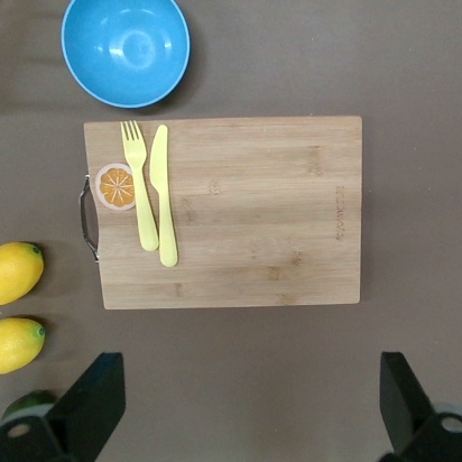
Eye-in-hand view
Prompt: tool tip to the orange at column 113, row 181, distance please
Response: 40.9 cm in a straight line.

Prompt: tool tip to the yellow knife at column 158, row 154, distance please
Response: 39.0 cm in a straight line.

Prompt: tool tip to the cutting board at column 266, row 190, distance please
Response: 36.8 cm in a straight line.

